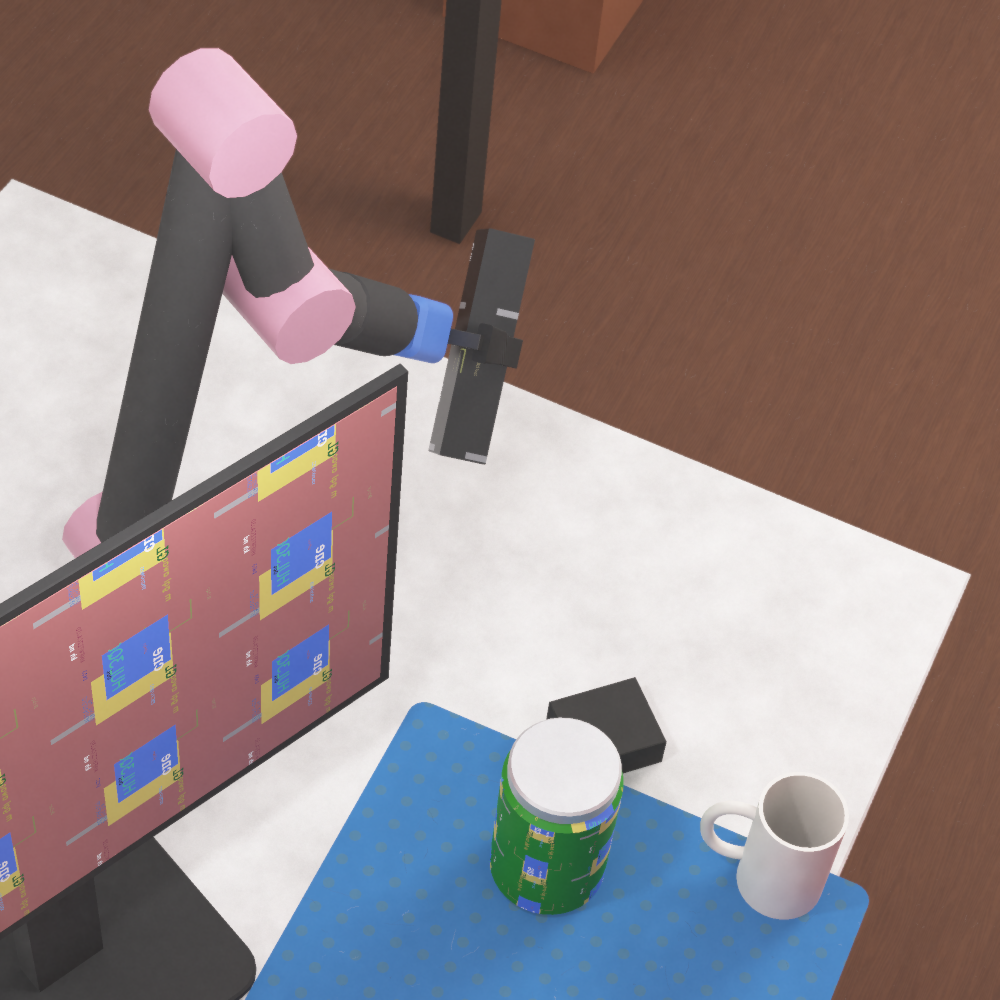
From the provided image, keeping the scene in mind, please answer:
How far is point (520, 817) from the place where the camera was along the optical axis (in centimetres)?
167.1

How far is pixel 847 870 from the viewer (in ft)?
9.116

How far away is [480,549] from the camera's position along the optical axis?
1.969 m

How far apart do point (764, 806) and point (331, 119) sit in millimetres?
1940

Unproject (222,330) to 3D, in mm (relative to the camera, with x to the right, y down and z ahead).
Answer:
(-245, -150, 2092)

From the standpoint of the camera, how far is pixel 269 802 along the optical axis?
1.811m

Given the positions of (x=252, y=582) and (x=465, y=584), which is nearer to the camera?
(x=252, y=582)

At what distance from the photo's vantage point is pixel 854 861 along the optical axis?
2.786 meters

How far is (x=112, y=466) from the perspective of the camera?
1.728 metres

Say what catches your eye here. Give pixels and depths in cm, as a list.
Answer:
- mug [777,863]: 172.1 cm

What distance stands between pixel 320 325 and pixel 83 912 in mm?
442

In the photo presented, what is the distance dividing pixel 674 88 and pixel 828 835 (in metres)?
1.995

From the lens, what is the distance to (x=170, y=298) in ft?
5.252

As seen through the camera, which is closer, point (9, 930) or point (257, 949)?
point (9, 930)

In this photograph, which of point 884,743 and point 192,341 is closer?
point 192,341

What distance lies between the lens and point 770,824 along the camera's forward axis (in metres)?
1.789

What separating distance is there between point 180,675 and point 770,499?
687mm

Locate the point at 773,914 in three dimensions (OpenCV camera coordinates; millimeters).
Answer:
(205, 311, 1777)
